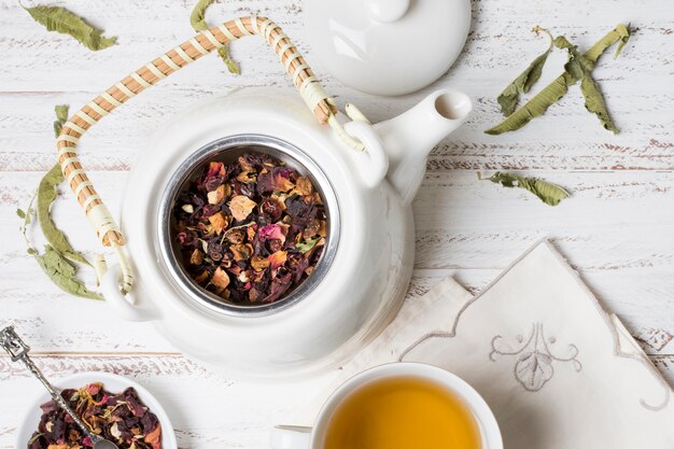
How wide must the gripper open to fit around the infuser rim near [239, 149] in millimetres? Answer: 85 millimeters
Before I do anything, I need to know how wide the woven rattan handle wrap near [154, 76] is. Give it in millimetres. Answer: 123 millimeters
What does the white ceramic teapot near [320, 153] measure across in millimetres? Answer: 149 millimeters
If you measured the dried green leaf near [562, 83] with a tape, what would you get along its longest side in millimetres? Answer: 95 millimeters
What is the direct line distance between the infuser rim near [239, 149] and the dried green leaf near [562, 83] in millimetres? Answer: 192 millimeters
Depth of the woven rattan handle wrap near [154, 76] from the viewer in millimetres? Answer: 582 millimeters
